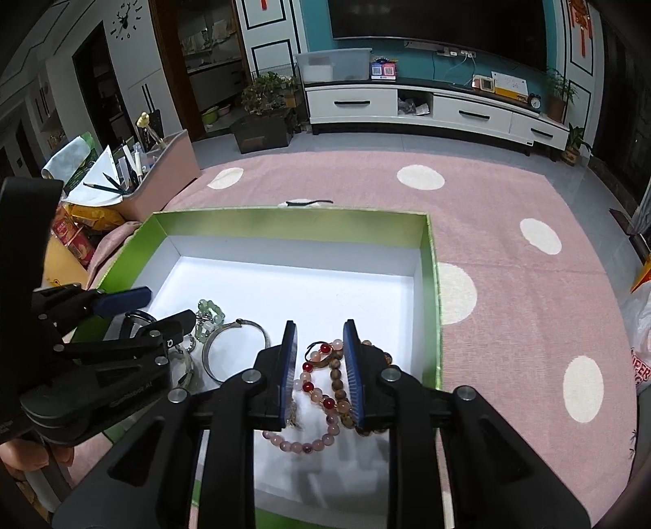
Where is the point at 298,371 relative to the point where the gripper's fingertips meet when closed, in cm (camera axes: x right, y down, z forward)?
(-1.9, 4.3, 4.6)

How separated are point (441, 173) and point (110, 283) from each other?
44.4cm

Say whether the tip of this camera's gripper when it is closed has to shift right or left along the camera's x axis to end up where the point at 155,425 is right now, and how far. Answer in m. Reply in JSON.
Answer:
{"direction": "left", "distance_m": 0.048}

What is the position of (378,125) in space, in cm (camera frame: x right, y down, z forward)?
(38.4, -94.6, 148.8)

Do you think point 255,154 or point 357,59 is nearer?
point 357,59

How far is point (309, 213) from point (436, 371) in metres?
0.139

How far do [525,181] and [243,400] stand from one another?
0.479 meters

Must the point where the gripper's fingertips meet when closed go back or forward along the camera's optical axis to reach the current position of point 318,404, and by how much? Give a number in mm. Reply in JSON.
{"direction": "forward", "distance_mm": 20}

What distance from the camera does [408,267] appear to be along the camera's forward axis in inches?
8.15

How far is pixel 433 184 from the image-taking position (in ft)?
1.031

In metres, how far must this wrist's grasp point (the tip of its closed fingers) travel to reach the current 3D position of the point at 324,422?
0.072

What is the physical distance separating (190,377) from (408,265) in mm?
207

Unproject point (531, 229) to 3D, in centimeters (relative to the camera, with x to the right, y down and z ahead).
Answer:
(27.2, -4.5, 23.8)

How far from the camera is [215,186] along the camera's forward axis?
38.9cm

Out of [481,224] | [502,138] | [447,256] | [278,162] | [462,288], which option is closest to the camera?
[462,288]

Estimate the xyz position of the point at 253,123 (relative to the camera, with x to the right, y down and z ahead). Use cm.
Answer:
(-45.6, -93.9, 144.1)

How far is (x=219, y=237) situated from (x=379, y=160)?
26.8cm

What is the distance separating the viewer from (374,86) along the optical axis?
1.255 metres

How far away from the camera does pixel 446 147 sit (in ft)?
4.374

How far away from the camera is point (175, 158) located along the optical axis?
1.216ft

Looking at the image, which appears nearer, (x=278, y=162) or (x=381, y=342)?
(x=381, y=342)

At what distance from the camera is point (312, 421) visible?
147mm

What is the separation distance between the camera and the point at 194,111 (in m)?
2.026

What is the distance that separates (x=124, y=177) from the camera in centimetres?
33.1

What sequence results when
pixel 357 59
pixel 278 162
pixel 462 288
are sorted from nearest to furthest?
pixel 462 288 < pixel 278 162 < pixel 357 59

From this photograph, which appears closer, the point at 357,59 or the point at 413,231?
the point at 413,231

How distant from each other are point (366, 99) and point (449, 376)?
1650mm
